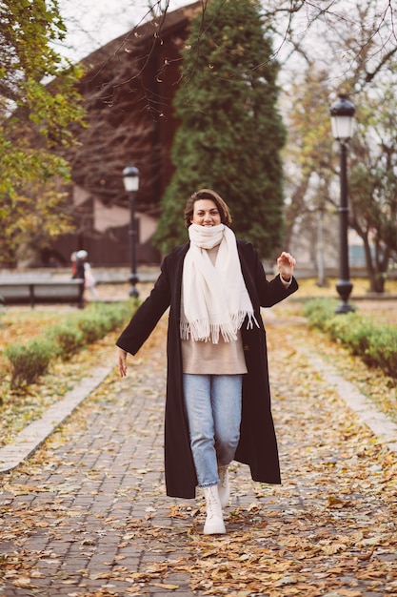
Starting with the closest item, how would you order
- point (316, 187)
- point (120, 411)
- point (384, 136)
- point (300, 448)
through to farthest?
point (300, 448) < point (120, 411) < point (384, 136) < point (316, 187)

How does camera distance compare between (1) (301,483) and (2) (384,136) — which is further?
(2) (384,136)

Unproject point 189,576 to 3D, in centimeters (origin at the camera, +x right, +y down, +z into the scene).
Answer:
(-4, 137, 472)

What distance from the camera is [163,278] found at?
223 inches

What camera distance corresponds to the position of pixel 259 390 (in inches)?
221

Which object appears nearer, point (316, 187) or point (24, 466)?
point (24, 466)

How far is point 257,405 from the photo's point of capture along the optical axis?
5.64 meters

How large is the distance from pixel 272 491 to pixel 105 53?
963cm

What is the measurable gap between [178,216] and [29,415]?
50.6 ft

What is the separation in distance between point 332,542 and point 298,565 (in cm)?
46

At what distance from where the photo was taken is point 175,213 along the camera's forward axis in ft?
81.4

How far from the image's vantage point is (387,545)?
5.12 metres

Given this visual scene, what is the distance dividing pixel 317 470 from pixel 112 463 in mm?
1632

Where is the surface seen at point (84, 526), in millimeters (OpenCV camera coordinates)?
(-684, 1366, 5711)

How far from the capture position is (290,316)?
2478 centimetres

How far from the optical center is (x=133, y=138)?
31906 mm

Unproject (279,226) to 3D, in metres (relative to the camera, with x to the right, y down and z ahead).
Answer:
(2.07, -1.84, 24.44)

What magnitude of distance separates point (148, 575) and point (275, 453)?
1.28m

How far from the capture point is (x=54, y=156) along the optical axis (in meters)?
11.0

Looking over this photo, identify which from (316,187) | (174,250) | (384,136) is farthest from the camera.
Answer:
(316,187)

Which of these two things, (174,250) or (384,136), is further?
(384,136)

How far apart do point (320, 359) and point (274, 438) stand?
28.7 ft

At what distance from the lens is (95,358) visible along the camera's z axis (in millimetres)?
15062
